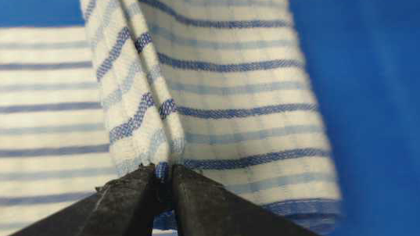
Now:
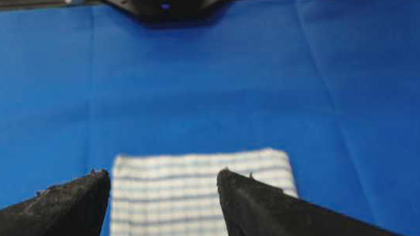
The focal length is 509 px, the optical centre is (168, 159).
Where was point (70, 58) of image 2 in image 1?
out of view
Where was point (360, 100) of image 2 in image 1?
out of view
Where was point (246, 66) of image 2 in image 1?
out of view
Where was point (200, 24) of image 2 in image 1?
out of view
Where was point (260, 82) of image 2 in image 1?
out of view
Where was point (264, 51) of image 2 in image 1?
out of view
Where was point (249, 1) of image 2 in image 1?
out of view
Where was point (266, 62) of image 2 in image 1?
out of view
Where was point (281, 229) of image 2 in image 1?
on the gripper
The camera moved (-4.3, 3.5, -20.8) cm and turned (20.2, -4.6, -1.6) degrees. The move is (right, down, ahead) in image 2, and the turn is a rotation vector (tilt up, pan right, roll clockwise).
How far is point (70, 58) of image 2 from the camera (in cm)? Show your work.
In image 1: out of view, so can't triangulate
Estimated depth ≈ 66.7 cm
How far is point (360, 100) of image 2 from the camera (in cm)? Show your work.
In image 1: out of view, so can't triangulate
Estimated depth ≈ 59.2 cm
